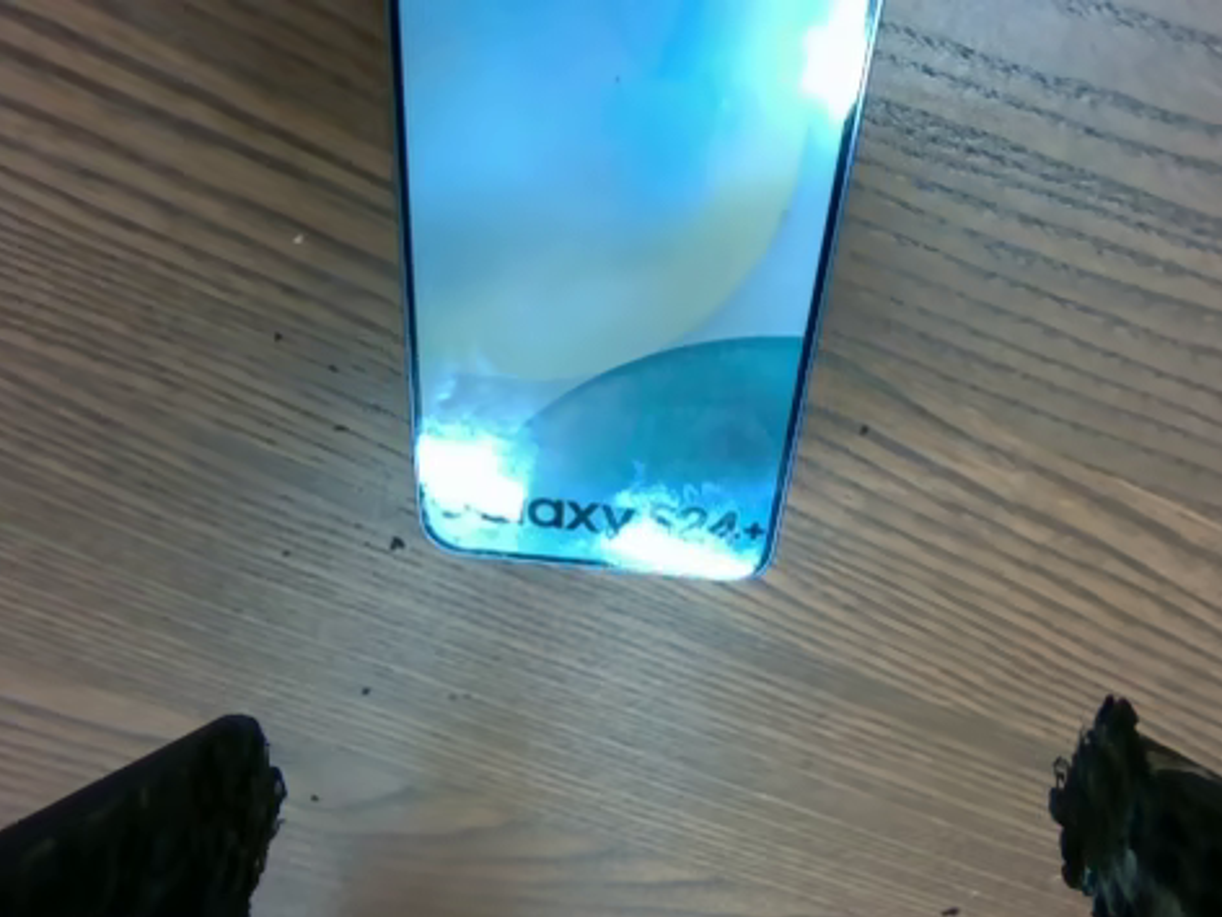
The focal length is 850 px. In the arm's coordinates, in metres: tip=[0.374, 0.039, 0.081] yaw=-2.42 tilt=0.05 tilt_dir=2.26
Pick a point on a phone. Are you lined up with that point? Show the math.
Phone: at (620, 260)
Going straight down, the gripper lands at: (683, 442)
Error right in the picture ≈ -0.011 m
Error up in the picture ≈ 0.035 m
Picture right, in the arm's axes = (cos(yaw), sin(yaw)) = (cos(-2.42), sin(-2.42)) = (-0.751, -0.661)
Picture up, in the arm's axes = (-sin(yaw), cos(yaw)) = (0.661, -0.751)
Move = error right × picture right + error up × picture up = -0.011 × (-0.751, -0.661) + 0.035 × (0.661, -0.751) = (0.031, -0.019) m
New position = tip + move = (0.374, 0.039) + (0.031, -0.019) = (0.405, 0.020) m
Distance to move = √(0.031² + (-0.019)²) = 0.036 m
Lined up (within 0.02 m)? 0.036 ≥ 0.02, so no
